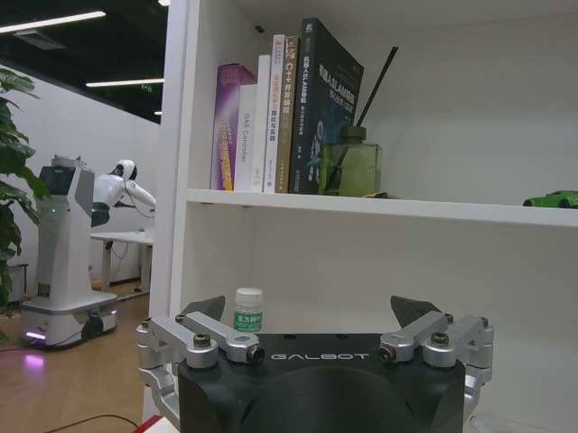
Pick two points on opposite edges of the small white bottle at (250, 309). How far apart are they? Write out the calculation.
Physical size ~ 3.9 cm
Edge pixels: (235, 309), (262, 310)
Size in the image = sqrt((262 - 235)**2 + (310 - 309)**2) = 27 px
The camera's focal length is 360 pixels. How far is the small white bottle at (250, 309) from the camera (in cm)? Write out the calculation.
Distance from the camera = focal length * physical size / size in the image = 360 * 3.9 / 27 = 52.0 cm
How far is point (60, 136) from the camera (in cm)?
374.0
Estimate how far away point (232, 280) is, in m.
0.67
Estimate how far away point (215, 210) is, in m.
0.59
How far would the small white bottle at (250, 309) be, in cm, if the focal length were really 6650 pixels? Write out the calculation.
Distance from the camera = focal length * physical size / size in the image = 6650 * 3.9 / 27 = 960.6 cm
